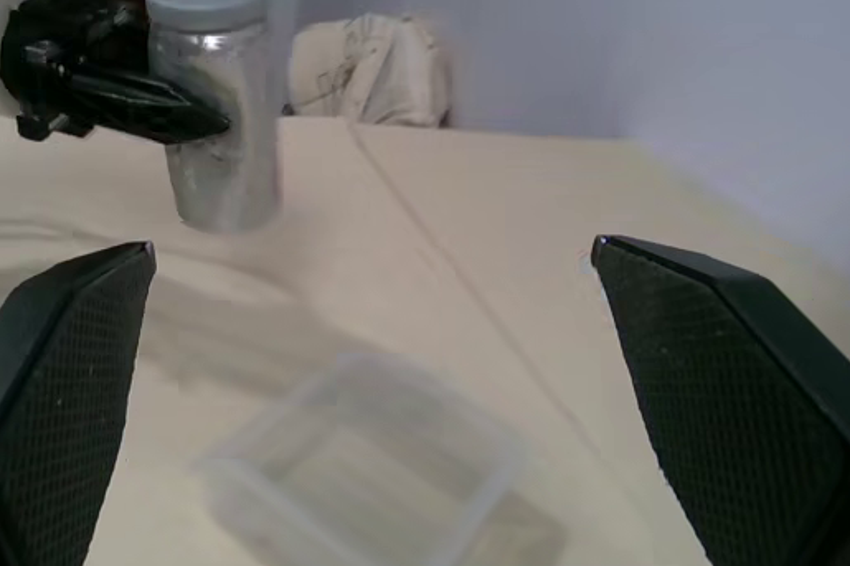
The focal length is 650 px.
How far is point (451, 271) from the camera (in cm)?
48.9
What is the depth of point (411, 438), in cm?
31.8
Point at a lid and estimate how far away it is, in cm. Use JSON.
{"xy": [202, 2], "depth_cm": 28.2}
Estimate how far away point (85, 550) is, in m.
0.074
